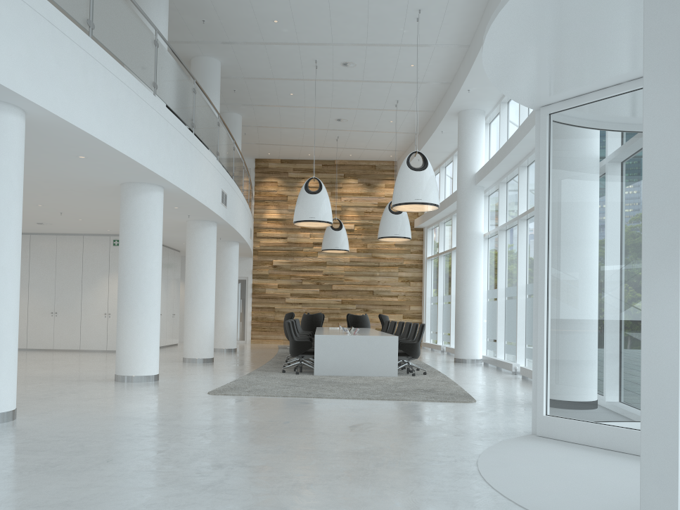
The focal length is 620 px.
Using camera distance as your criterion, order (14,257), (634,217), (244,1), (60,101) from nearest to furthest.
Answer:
(634,217) → (14,257) → (60,101) → (244,1)

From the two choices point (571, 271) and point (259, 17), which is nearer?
point (571, 271)

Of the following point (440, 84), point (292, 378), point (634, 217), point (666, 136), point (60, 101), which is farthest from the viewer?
point (440, 84)

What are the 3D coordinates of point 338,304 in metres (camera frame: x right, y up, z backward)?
(-0.05, -1.78, -22.41)

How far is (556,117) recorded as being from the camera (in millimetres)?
5960

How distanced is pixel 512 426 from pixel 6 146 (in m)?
5.73

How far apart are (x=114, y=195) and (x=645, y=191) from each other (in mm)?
9570

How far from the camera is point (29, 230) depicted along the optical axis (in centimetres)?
1598

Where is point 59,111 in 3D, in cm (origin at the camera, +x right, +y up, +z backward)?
(-290, 148, -657)

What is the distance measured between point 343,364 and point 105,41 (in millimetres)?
6312

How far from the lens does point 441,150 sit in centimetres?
1927

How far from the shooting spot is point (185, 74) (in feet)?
35.0

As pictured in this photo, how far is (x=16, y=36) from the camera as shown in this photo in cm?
590

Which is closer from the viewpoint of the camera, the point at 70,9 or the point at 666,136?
the point at 666,136

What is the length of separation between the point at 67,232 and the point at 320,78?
762 cm

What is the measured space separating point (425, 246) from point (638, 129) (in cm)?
1705

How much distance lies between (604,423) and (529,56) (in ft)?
10.2

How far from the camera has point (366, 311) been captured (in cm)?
2239

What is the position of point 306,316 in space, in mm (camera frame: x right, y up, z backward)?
(-990, -1797, -18197)

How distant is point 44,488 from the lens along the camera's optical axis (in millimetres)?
3760

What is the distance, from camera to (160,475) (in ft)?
13.5

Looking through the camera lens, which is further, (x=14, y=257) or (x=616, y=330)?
(x=14, y=257)

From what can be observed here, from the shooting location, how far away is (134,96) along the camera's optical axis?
8386 millimetres
